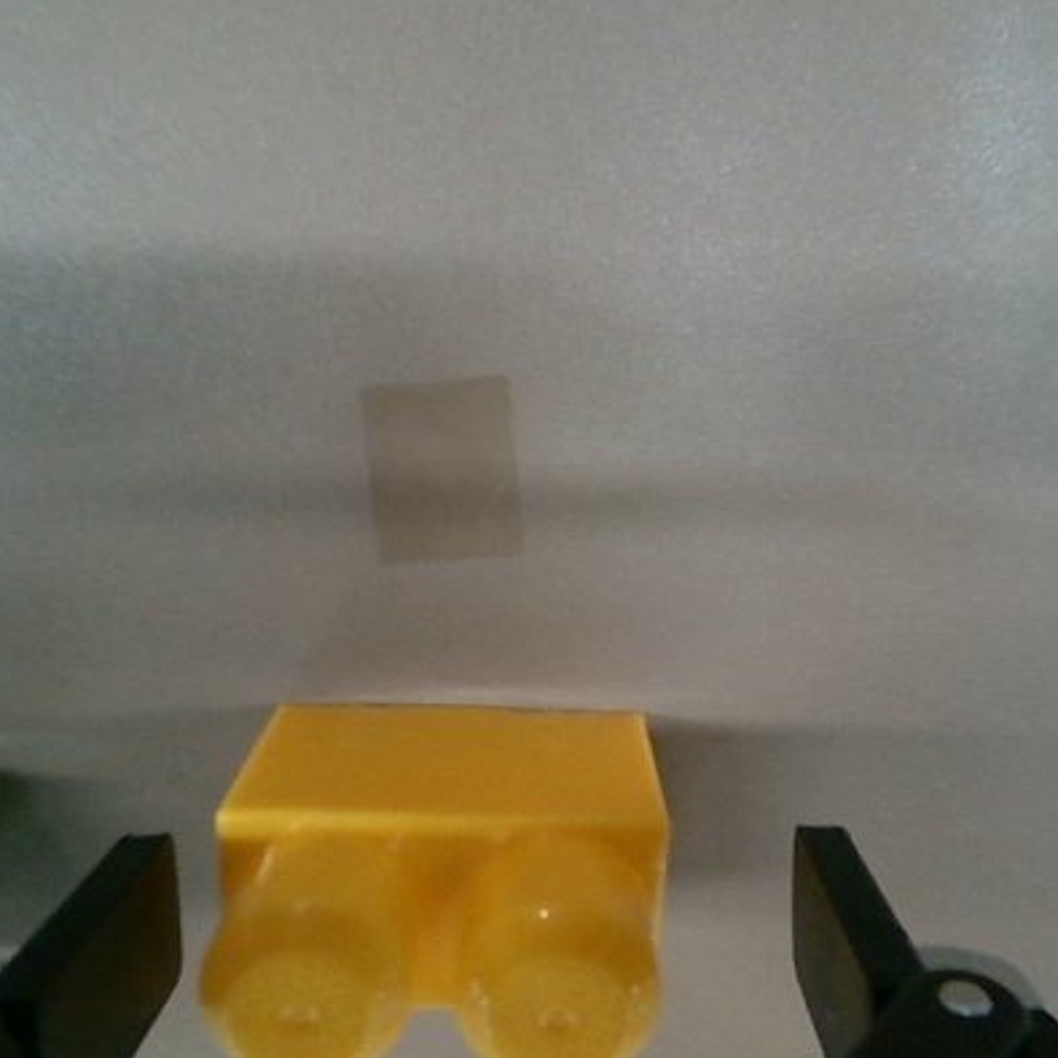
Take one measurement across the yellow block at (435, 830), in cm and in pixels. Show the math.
True size ≈ 4.6 cm
Edges: (433, 1004), (437, 706)
Size in pixels = sqrt((437 - 433)^2 + (1004 - 706)^2) = 298 px
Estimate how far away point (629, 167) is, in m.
0.162
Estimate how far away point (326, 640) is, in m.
0.174
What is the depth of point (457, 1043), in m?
0.188
